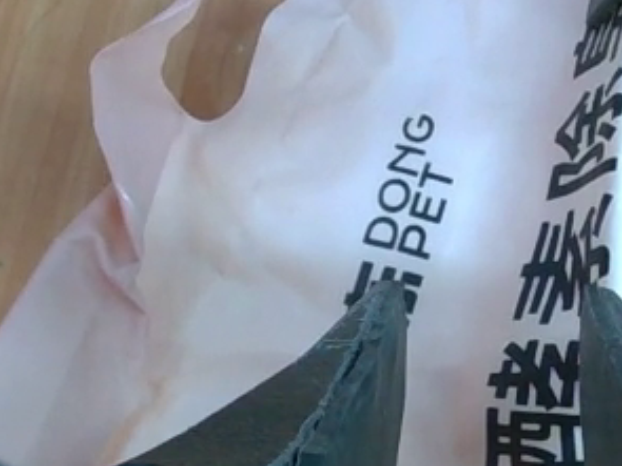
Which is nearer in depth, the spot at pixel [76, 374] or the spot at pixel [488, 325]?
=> the spot at pixel [488, 325]
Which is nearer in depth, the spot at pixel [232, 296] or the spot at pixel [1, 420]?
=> the spot at pixel [232, 296]
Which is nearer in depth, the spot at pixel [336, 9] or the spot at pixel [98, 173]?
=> the spot at pixel [336, 9]
